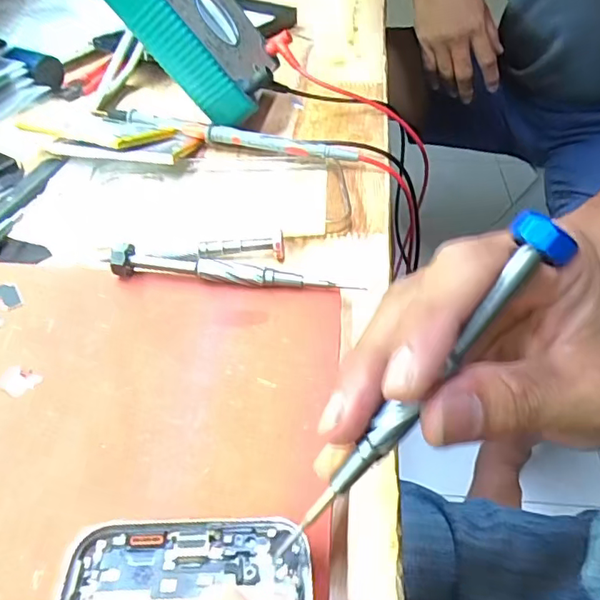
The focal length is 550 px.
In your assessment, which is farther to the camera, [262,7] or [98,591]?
[262,7]

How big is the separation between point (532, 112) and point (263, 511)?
0.808m

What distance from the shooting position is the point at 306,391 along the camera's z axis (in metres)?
0.231

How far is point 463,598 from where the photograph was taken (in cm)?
28.5

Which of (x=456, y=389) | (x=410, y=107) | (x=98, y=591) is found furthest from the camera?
(x=410, y=107)

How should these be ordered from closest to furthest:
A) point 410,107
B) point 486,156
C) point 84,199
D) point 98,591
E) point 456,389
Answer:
point 456,389, point 98,591, point 84,199, point 410,107, point 486,156

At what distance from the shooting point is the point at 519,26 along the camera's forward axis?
2.538 ft

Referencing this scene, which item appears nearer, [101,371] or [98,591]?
[98,591]

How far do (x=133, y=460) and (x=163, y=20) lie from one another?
291 mm

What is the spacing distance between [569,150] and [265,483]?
76.2 cm

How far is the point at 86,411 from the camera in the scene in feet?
0.731

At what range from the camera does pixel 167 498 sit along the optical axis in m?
0.195

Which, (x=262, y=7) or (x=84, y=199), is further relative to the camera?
(x=262, y=7)

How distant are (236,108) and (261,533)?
0.306 meters

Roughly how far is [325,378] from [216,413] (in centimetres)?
4.8

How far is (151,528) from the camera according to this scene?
181 mm

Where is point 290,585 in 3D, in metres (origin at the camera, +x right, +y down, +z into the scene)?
(-0.003, 0.090, 0.173)

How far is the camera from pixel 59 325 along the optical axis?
26.0 cm

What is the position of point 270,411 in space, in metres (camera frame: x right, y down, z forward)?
(-0.012, 0.045, 0.224)

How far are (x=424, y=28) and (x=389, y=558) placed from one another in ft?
2.277

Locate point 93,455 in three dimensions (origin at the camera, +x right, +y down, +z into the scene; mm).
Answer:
(-79, 59, 209)

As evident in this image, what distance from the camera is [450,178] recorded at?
1121 millimetres

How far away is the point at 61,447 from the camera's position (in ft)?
0.692
